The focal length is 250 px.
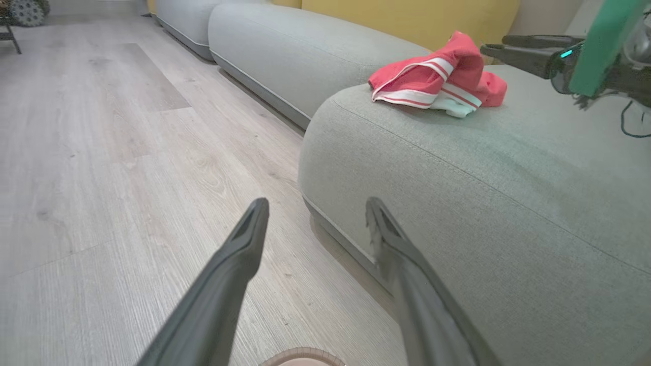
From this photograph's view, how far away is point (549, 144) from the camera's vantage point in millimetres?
358

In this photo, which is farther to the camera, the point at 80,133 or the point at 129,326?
the point at 80,133

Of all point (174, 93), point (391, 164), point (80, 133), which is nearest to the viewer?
point (391, 164)

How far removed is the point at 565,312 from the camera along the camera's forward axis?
0.264 meters

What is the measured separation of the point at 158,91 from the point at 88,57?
0.733 metres

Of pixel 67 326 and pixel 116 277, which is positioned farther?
pixel 116 277

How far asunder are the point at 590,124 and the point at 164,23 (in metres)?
2.692

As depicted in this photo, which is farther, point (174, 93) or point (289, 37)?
point (174, 93)

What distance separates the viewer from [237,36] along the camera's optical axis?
46.01 inches

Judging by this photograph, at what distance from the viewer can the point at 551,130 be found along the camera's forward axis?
39.6 cm

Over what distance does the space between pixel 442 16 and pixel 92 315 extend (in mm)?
1409

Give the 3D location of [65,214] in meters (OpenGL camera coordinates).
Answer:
(-0.622, -0.097, -0.574)

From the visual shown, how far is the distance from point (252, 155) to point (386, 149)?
59.2cm

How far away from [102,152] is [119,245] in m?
0.413

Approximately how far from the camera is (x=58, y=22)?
198.1 cm

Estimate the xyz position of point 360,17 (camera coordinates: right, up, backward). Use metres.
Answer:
(0.200, 0.844, -1.316)

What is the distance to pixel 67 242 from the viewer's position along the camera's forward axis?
0.518 metres

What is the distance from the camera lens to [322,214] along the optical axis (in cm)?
53.2

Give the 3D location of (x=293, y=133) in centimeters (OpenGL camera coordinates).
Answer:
(-12.5, 17.0, -102.5)

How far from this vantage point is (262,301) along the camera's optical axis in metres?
0.491

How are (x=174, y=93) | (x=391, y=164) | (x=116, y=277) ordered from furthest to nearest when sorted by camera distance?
(x=174, y=93) > (x=116, y=277) > (x=391, y=164)

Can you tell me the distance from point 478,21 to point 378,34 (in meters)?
0.384

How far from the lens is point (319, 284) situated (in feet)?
1.754
